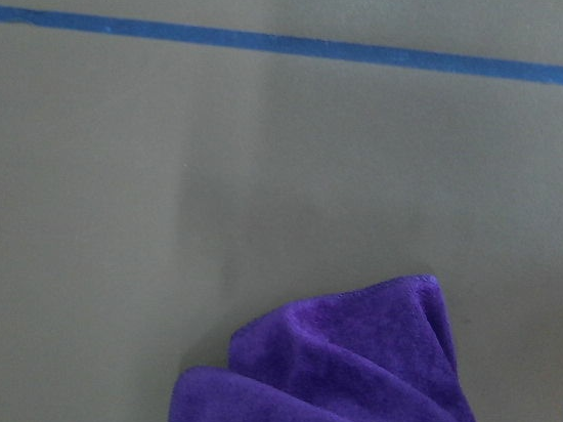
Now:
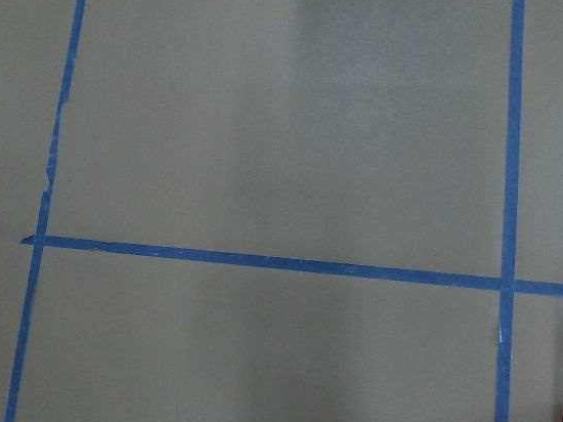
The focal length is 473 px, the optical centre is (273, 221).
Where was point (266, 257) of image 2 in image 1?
[275, 36]
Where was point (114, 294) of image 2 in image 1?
[45, 87]
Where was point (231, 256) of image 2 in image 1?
[222, 34]
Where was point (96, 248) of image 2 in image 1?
[19, 19]
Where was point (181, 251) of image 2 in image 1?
[147, 25]
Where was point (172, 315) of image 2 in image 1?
[132, 120]
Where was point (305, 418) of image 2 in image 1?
[322, 265]
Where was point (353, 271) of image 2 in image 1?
[404, 60]
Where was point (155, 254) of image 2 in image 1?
[107, 29]
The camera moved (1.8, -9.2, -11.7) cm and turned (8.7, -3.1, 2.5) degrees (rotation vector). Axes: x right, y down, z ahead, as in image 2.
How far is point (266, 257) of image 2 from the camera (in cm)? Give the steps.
Match in image 1: (275, 36)
Lens distortion: small
Corrected for the turn = (275, 36) rotated by (-8.7, 3.1, -2.5) degrees = (294, 114)
Parallax in y = 114 - 257 = -143 px
Pixels from centre = 114 - 221 = -107 px
Depth = (focal length · move down - pixels from centre · move ahead) / parallax = (473 · (-9.2) - (-107) · (-11.7)) / (-143) = (-4351.6 - 1251.9) / (-143) = -5603.5 / (-143) = 39.2 cm
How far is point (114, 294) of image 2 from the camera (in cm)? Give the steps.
Match in image 1: (45, 87)
Lens distortion: small
Corrected for the turn = (45, 87) rotated by (-8.7, 3.1, -2.5) degrees = (78, 173)
Parallax in y = 173 - 294 = -121 px
Pixels from centre = 173 - 221 = -48 px
Depth = (focal length · move down - pixels from centre · move ahead) / parallax = (473 · (-9.2) - (-48) · (-11.7)) / (-121) = (-4351.6 - 561.6) / (-121) = -4913.2 / (-121) = 40.6 cm
